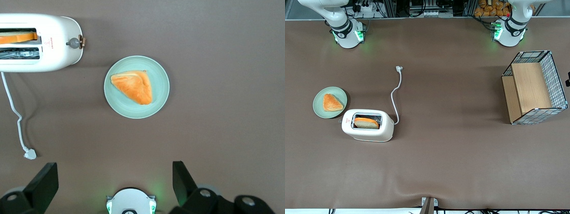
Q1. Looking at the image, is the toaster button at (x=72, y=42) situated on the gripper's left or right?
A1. Left.

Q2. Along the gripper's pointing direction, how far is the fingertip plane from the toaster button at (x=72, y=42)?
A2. 30.7 cm.

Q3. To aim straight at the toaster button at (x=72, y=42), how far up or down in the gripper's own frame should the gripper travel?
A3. Up by 13.0 cm.

